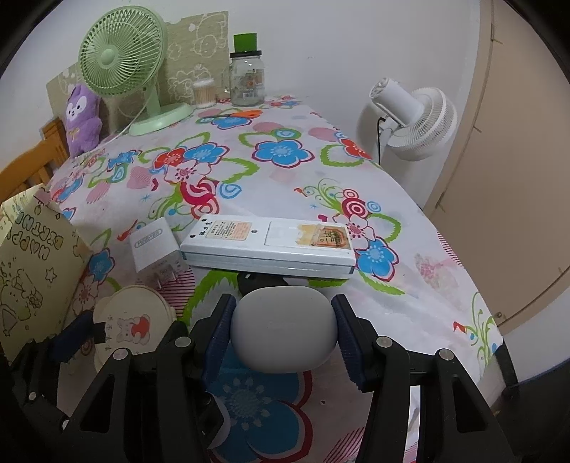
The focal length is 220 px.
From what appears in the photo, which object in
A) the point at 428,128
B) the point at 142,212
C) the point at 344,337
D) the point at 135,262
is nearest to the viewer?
the point at 344,337

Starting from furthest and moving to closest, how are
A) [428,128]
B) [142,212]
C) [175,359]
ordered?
[428,128]
[142,212]
[175,359]

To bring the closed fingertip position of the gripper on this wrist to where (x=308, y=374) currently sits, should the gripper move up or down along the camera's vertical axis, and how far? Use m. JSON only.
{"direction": "down", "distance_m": 0.042}

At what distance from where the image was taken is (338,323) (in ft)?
0.33

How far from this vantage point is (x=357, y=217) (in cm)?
20.0

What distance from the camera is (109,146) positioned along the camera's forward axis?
358 millimetres

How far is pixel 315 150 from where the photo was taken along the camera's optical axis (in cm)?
28.4

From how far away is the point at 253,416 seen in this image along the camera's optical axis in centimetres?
9.8

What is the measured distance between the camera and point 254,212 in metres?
0.20

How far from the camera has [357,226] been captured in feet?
0.63

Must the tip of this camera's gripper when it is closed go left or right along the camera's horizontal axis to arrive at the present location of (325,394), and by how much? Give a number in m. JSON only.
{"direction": "right", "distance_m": 0.024}

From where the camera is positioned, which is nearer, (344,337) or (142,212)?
(344,337)

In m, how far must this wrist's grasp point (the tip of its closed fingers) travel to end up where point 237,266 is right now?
0.04

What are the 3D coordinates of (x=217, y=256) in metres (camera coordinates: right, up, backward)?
(-0.045, -0.009, -0.146)

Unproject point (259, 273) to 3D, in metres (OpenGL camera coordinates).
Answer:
(-0.017, -0.021, -0.155)

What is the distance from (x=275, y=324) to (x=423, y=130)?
2.109ft

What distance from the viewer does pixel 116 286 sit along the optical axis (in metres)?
0.15

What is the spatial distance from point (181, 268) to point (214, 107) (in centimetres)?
47.4

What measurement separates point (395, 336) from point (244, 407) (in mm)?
108

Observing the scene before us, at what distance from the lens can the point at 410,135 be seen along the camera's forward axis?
508 mm

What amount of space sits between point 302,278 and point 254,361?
0.07 meters

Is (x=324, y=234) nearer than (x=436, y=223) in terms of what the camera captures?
Yes

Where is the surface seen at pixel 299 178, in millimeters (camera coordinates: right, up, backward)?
(19, 74, -238)

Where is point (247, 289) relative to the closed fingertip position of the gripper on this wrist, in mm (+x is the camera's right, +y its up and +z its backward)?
(-26, 5, -20)

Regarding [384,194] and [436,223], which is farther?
[436,223]

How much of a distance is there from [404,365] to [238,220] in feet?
0.48

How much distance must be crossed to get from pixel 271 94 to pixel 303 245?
0.57 metres
